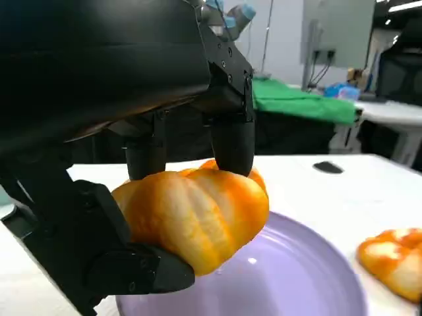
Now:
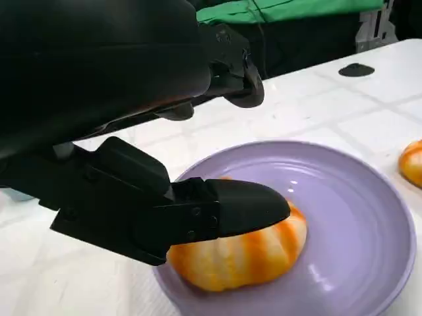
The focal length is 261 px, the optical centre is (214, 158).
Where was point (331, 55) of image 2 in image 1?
[308, 152]
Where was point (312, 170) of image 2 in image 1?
[282, 241]
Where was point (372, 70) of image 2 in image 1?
[342, 170]
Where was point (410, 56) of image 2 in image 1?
[372, 167]
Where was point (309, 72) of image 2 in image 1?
[289, 159]
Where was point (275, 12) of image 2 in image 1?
[268, 104]
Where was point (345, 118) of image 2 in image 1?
[315, 204]
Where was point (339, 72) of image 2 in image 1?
[314, 165]
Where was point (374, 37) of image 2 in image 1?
[344, 146]
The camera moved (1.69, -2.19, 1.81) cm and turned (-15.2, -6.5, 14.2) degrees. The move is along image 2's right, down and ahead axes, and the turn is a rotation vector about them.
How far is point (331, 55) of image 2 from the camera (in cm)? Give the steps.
Same point in image 1: (308, 152)
Lens distortion: small
With the camera's turn undone = (308, 152) rotated by (15.2, 6.5, -14.2) degrees = (335, 49)
Parallax in y = 49 - 55 = -6 px, too small to triangulate
Depth ≈ 76.1 cm
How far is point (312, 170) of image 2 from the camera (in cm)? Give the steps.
Same point in image 1: (282, 241)
Lens distortion: small
With the camera's turn undone = (282, 241) rotated by (15.2, 6.5, -14.2) degrees = (321, 149)
Parallax in y = 149 - 170 = -21 px
Pixels from centre = 149 - 158 = -9 px
Depth = (focal length × move down - pixels from centre × move ahead) / parallax = (261 × (-2.19) - (-9) × 1.81) / (-21) = (-571.59 - (-16.29)) / (-21) = -555.3 / (-21) = 26.4 cm
